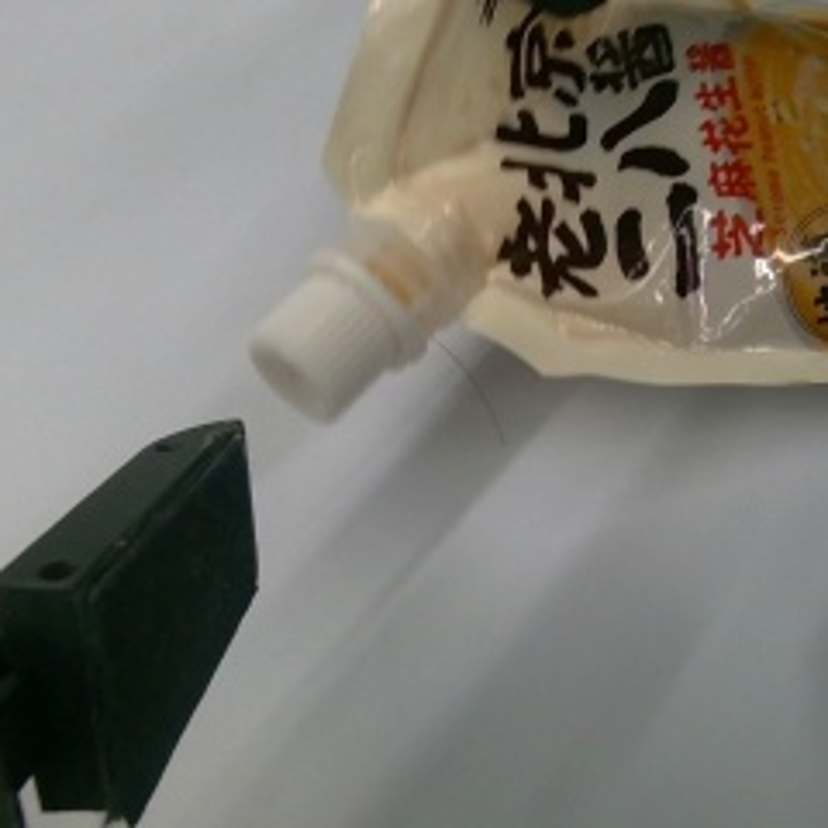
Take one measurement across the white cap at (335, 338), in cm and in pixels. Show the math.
Physical size ≈ 2.3 cm
Edge pixels: (280, 394), (385, 289)
Apparent size = sqrt((385 - 280)^2 + (394 - 289)^2) = 148 px
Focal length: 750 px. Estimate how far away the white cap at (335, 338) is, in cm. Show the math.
Distance = focal length * physical size / apparent size = 750 * 2.3 / 148 = 11.7 cm
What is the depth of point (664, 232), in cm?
12.7
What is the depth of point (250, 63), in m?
0.22
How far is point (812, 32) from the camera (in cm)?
13.6
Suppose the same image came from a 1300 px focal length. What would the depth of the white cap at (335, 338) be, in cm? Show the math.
Distance = focal length * physical size / apparent size = 1300 * 2.3 / 148 = 20.2 cm
